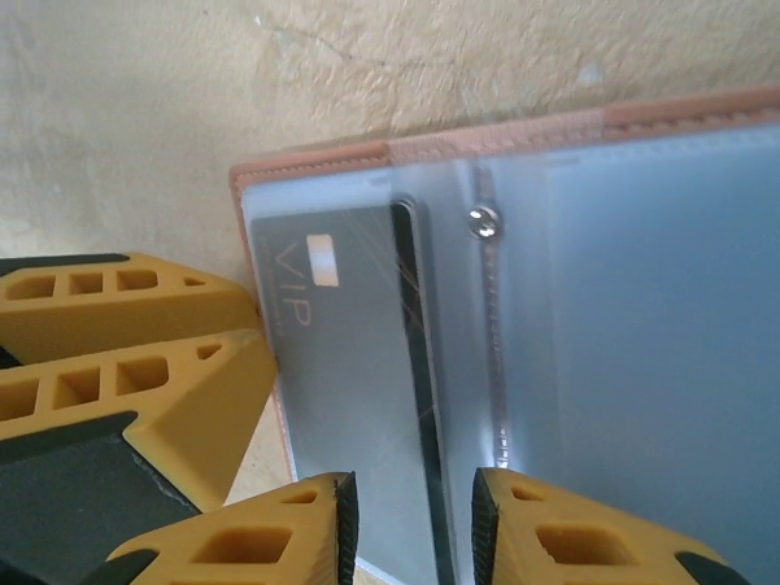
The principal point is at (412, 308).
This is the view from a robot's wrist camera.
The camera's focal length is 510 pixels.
Taking the point where the gripper's fingers meet when closed as the origin, give the x, y, z location of the wallet in inches along the camera axes, x right, y down, z forward.
(1.0, -1.4, -0.4)
position of the grey VIP card wrt camera, x right, y down, z forward, units inches?
(-0.6, -0.3, 4.5)
